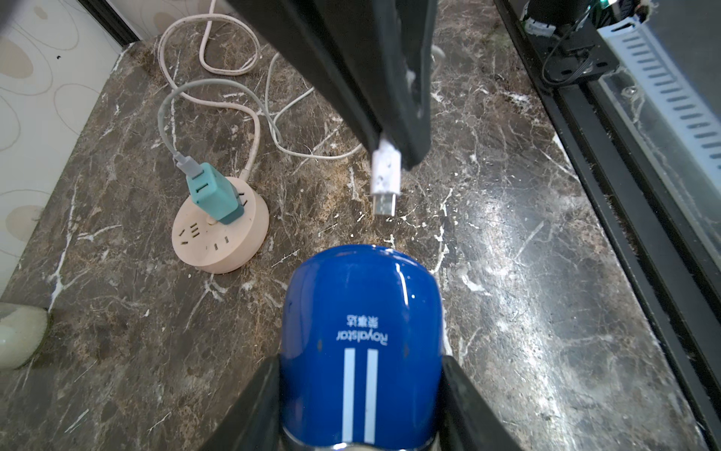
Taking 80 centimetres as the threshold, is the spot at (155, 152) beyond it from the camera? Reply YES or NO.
NO
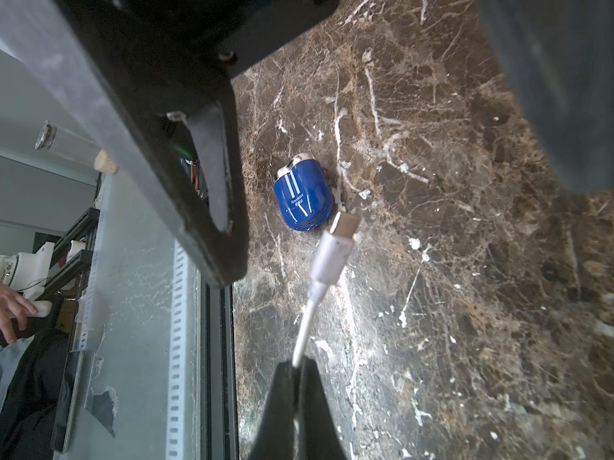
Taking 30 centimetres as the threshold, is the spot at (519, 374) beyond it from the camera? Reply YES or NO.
NO
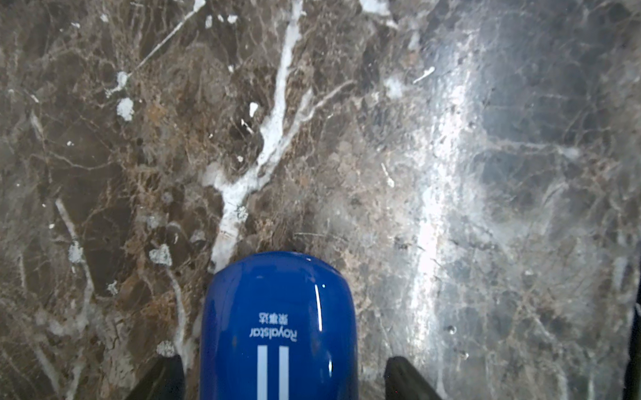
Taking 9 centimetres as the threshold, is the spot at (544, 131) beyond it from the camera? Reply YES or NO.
YES
